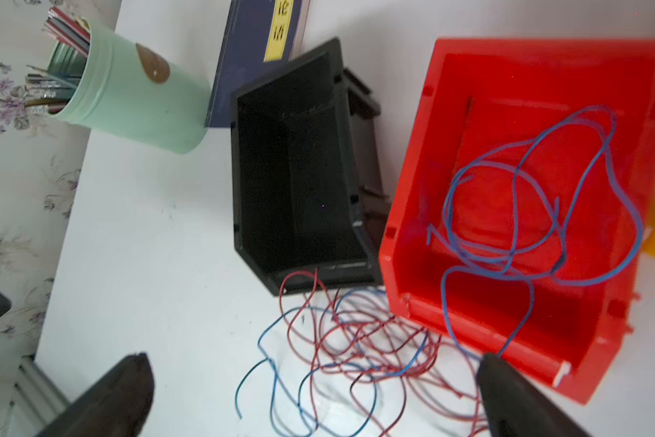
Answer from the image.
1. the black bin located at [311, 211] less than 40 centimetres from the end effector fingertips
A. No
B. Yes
B
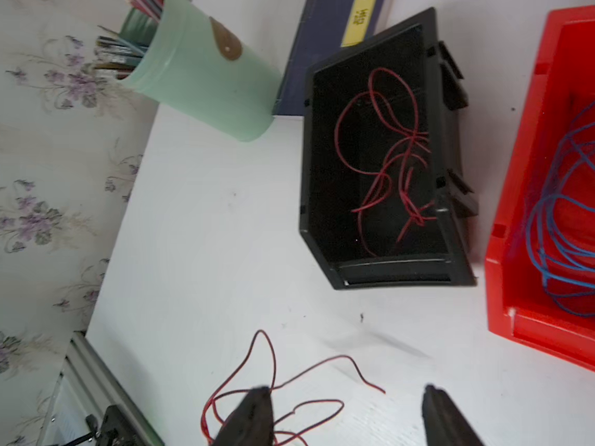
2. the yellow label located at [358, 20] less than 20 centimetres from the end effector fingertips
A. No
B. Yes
A
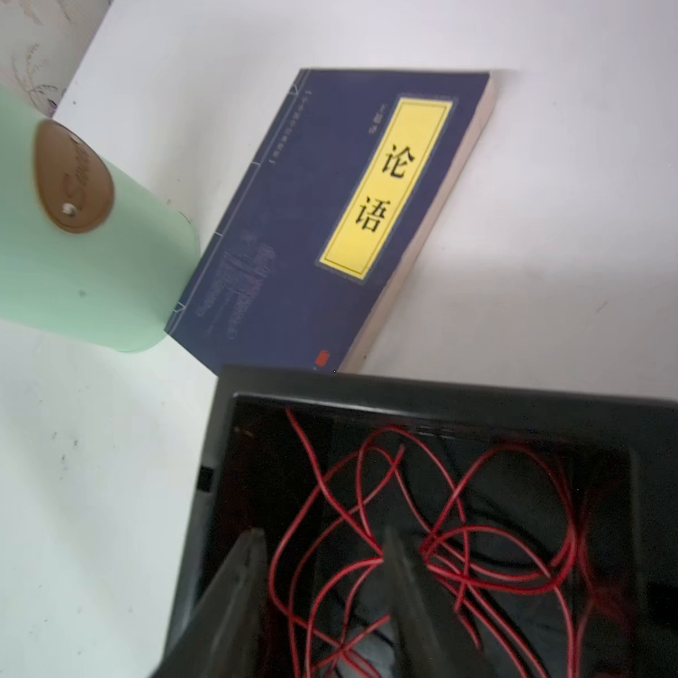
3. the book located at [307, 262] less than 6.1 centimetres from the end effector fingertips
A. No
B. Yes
A
